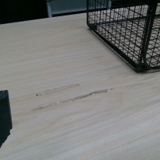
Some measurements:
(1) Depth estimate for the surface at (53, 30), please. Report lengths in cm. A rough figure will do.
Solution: 40 centimeters
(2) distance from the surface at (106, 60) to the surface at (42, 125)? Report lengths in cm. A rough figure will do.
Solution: 15 centimeters
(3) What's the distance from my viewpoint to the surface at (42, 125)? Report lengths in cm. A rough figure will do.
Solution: 17 centimeters
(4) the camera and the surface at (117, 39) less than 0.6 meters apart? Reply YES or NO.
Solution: YES
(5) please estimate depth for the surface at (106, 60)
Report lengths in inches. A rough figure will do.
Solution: 11 inches
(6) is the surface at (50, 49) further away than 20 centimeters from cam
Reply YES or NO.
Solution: YES
